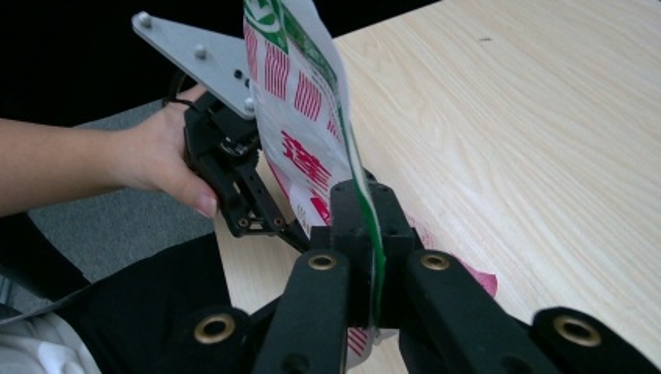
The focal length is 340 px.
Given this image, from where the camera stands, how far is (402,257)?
0.265ft

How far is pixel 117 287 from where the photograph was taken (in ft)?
1.25

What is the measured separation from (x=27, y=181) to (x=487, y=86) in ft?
1.45

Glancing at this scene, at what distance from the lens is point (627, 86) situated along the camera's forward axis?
0.35 metres

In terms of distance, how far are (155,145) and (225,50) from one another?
107 mm

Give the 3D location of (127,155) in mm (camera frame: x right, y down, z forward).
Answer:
(-149, -24, 248)

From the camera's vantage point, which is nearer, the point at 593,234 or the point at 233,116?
the point at 233,116

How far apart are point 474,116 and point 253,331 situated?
35.1 centimetres

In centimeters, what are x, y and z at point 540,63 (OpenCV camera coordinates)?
(24.1, -14.2, 38.2)

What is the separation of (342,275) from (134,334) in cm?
36.6

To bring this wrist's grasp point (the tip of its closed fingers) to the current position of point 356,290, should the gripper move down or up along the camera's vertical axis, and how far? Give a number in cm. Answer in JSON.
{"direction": "down", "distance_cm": 1.7}

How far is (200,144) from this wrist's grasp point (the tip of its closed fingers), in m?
0.13

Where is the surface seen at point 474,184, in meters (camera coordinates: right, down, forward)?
(0.133, -0.003, 0.308)

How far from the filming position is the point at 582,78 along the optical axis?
361mm

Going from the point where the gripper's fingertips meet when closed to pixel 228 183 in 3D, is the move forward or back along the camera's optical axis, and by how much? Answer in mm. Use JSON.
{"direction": "forward", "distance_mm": 106}

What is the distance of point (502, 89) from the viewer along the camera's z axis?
0.37 m

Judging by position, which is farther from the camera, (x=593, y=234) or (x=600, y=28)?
(x=600, y=28)

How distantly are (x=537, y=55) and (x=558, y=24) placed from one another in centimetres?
6.9

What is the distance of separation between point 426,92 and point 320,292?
14.18 inches

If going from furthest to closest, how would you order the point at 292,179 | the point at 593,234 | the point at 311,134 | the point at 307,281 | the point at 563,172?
the point at 563,172, the point at 593,234, the point at 292,179, the point at 311,134, the point at 307,281

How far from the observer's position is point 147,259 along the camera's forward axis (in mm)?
416

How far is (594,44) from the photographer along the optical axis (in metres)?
0.39

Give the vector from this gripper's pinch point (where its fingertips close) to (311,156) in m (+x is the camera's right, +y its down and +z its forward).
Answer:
(-0.016, -0.020, 0.021)

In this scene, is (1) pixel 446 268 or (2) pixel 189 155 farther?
(2) pixel 189 155

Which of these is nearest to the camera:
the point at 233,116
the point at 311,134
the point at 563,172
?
the point at 311,134

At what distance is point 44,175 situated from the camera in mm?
264

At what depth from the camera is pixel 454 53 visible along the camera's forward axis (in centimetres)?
41.2
